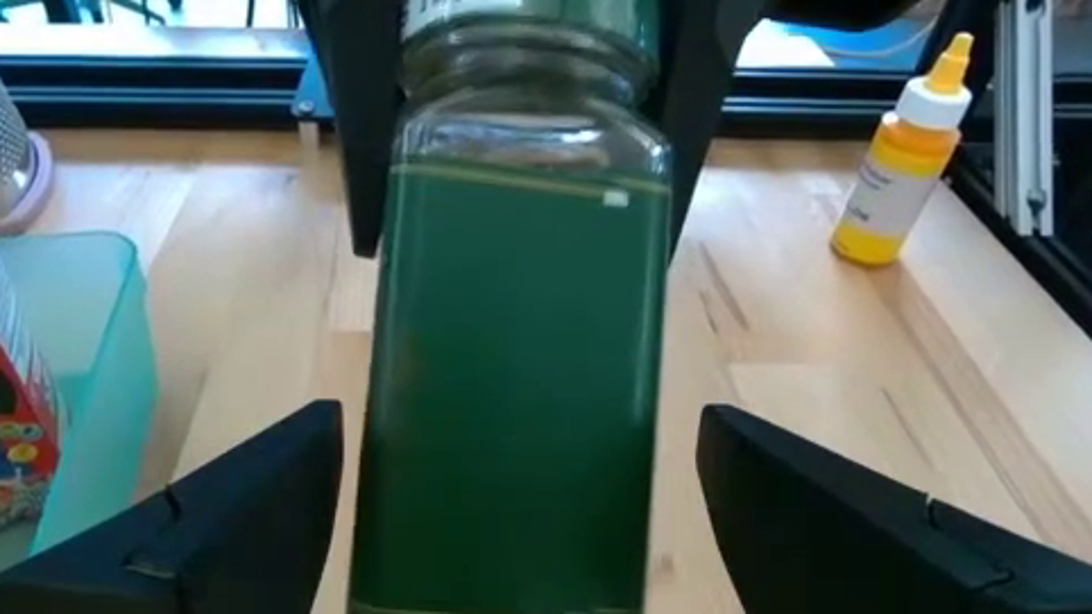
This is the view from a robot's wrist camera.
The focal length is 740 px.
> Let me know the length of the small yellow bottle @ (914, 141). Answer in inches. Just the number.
4.7
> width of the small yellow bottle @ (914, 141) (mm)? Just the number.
34
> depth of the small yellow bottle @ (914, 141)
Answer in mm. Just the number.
348
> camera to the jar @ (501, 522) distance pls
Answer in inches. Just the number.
3.8
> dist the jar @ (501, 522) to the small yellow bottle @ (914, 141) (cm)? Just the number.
34.7
